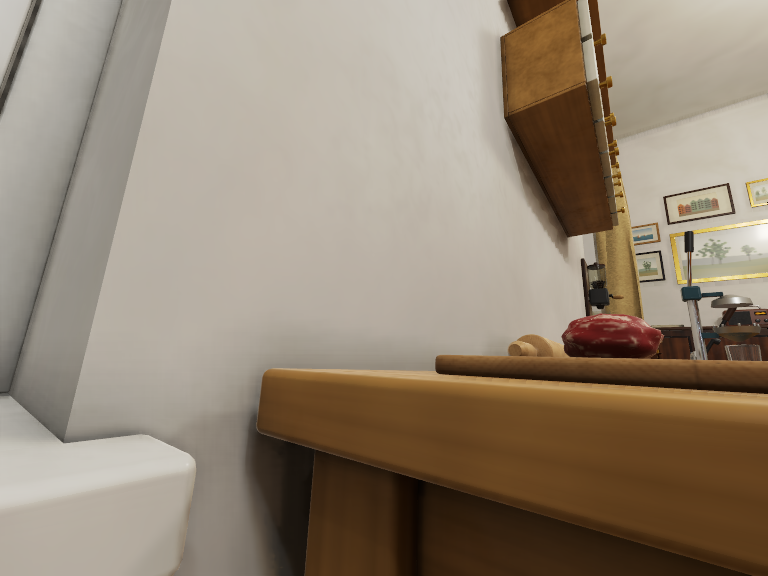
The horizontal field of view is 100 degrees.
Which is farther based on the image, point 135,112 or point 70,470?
point 135,112

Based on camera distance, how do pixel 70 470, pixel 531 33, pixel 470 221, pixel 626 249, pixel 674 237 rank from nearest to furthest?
pixel 70 470
pixel 470 221
pixel 531 33
pixel 626 249
pixel 674 237

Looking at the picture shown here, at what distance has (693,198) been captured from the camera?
3.098m

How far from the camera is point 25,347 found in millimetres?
254

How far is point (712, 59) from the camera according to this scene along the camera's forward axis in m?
2.650

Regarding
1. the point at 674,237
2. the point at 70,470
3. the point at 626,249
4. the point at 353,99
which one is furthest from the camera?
the point at 674,237

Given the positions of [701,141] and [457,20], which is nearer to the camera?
[457,20]

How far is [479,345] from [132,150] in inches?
17.55

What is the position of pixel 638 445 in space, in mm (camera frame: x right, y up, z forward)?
(61, -38, 78)

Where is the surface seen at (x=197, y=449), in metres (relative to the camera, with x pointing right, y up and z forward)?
(-0.096, -0.083, 0.168)

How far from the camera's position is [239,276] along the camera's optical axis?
0.643ft

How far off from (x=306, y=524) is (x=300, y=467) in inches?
1.47

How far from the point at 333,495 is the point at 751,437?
0.500ft

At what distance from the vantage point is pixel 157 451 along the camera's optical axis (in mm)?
120

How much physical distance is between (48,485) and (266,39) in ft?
0.888

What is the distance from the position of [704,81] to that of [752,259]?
1.606 metres

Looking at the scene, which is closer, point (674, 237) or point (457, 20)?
point (457, 20)

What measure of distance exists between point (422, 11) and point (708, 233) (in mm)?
3873

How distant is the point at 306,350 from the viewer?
0.230 m

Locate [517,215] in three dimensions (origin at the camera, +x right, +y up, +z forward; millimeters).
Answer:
(306, 166, 745)

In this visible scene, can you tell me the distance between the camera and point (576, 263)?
1539 millimetres

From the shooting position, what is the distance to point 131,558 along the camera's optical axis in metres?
0.100

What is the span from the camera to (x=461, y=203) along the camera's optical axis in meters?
0.486
